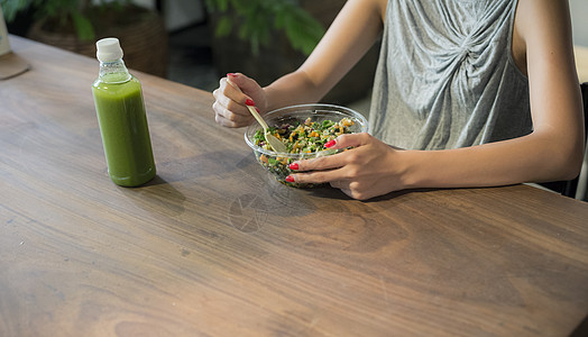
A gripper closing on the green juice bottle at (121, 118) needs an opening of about 2.3 inches.
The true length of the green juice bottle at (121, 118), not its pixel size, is 7.4 inches.
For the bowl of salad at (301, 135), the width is 6.0 inches.
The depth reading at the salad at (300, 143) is 44.0 inches.
